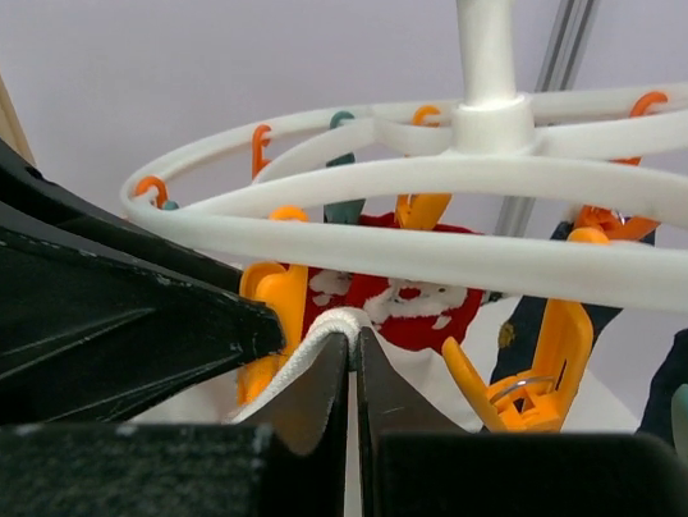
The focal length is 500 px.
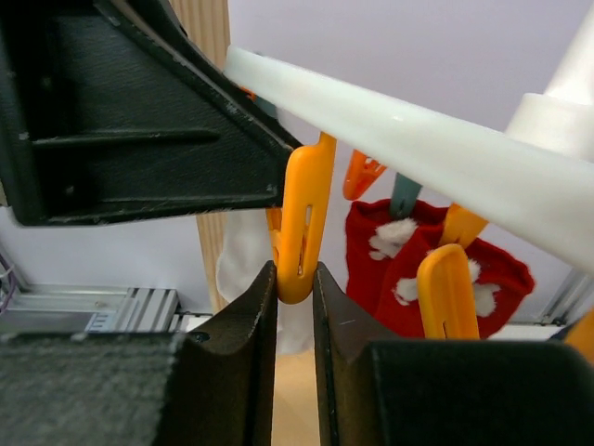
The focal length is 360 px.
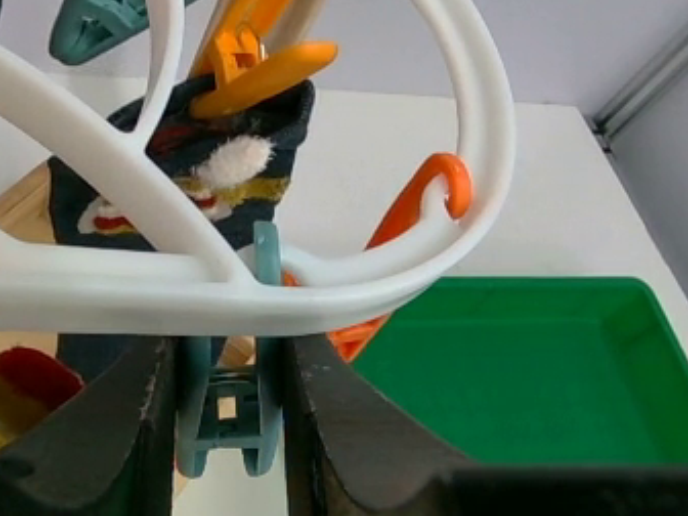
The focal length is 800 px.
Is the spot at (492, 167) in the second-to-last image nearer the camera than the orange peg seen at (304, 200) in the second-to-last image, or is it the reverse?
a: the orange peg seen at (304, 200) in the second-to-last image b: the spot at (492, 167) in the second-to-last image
b
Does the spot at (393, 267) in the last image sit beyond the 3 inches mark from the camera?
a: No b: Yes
b
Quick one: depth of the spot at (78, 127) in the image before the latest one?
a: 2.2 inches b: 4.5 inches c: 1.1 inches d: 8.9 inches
b
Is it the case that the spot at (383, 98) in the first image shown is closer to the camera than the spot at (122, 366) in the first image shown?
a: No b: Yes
a
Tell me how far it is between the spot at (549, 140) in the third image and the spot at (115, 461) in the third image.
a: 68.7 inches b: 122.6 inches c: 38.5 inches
c
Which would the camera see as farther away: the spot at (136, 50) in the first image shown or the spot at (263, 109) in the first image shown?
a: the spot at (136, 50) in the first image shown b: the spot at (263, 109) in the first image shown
b
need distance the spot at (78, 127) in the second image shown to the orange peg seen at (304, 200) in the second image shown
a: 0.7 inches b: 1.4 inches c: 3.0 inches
c
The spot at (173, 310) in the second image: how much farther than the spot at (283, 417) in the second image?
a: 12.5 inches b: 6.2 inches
b
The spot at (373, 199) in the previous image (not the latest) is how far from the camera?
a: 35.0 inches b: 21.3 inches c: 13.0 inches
b
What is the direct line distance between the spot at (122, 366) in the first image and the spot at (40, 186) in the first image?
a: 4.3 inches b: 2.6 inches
b
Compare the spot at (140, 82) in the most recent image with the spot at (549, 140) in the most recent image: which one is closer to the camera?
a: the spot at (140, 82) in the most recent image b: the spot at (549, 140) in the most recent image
a
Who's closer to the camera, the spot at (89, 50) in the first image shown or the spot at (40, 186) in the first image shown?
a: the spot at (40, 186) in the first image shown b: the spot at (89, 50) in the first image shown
a
